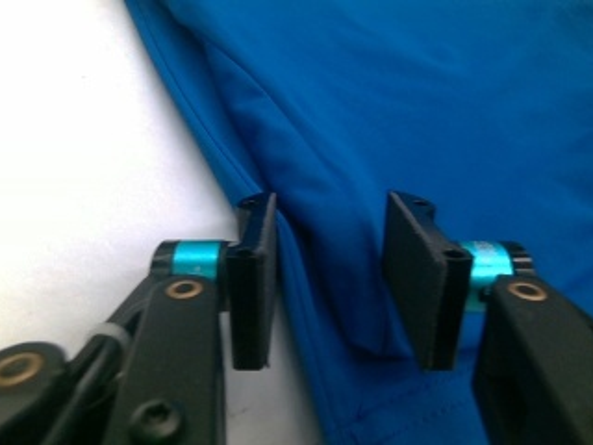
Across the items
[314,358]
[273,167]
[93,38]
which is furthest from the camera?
[93,38]

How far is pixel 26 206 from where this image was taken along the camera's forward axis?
0.106 m

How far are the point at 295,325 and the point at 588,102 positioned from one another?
203mm

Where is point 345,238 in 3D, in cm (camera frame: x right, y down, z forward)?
(1.3, 0.4, 10.5)

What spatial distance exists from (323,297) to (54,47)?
0.414 feet

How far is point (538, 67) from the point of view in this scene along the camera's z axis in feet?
0.683

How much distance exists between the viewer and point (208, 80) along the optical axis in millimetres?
132

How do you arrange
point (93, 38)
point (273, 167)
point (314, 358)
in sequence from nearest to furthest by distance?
point (314, 358), point (273, 167), point (93, 38)

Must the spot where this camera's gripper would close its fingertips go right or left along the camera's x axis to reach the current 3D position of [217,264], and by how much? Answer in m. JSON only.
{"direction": "left", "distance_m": 0.025}

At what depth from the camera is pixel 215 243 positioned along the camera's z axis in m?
0.084

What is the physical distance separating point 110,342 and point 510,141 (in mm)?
172

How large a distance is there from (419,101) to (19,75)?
0.477 feet

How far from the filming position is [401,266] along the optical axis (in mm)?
94

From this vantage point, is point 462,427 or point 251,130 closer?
point 462,427

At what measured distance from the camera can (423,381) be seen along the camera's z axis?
0.322 ft

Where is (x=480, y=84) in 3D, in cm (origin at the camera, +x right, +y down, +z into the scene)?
(8.5, -6.4, 18.5)

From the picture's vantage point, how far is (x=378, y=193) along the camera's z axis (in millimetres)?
127

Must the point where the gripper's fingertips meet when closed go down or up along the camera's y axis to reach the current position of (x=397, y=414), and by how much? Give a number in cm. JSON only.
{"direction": "down", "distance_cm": 4.3}

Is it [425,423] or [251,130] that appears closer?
[425,423]

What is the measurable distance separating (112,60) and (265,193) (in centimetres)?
8.6

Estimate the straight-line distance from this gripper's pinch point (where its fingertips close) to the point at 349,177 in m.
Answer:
0.019

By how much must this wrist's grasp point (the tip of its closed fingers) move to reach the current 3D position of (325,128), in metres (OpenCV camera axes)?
(0.000, -0.033, 0.021)

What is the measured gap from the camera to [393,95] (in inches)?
6.44

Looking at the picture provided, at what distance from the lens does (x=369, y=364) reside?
0.097 meters

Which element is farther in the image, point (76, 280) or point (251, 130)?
point (251, 130)

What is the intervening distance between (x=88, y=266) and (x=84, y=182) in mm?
26

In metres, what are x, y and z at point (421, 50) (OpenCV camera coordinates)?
(0.057, -0.078, 0.183)
